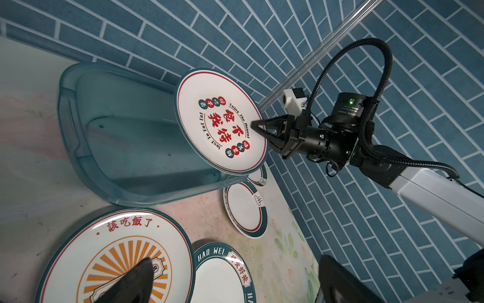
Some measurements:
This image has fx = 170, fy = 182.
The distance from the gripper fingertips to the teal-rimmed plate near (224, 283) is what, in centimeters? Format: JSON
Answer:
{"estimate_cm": 30.8}
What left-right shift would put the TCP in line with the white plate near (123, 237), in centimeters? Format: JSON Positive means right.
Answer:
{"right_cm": -17.5}
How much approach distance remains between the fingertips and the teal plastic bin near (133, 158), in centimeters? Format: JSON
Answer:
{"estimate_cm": 23.9}
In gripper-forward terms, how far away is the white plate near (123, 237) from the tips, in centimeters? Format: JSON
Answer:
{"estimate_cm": 12.3}
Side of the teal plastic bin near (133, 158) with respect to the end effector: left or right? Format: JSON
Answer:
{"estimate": "left"}
